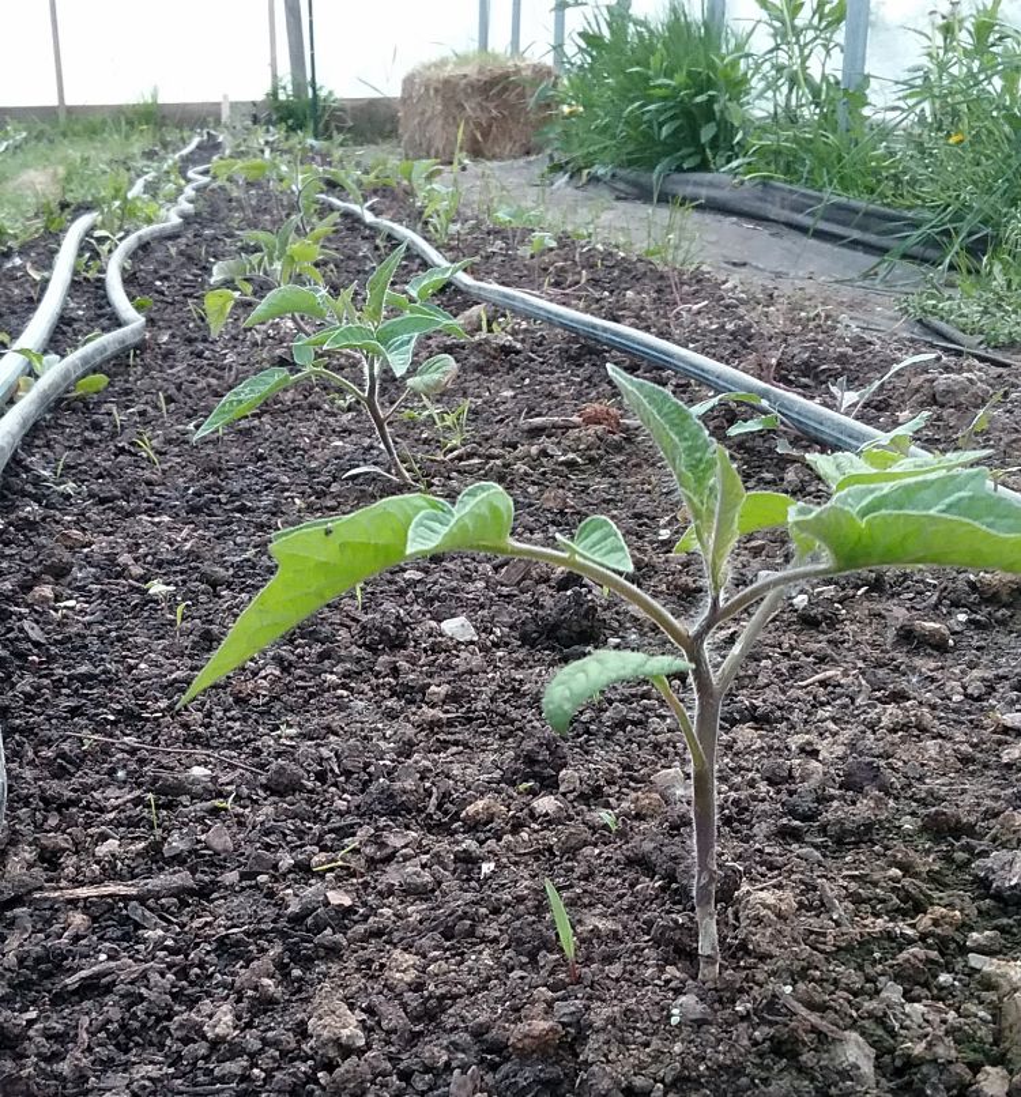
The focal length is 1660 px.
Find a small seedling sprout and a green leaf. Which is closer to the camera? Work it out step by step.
Small seedling sprout: pixel (353, 346), depth ≈ 85.9 cm
Green leaf: pixel (315, 576), depth ≈ 48.8 cm
Depths: 48.8 < 85.9
Closer: green leaf
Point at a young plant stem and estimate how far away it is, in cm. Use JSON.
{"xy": [705, 817], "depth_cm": 57.5}
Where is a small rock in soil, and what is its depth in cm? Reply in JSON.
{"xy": [334, 1026], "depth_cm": 58.1}
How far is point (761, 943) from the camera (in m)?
0.59
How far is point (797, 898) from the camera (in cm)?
60.9
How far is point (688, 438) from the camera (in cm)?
53.9
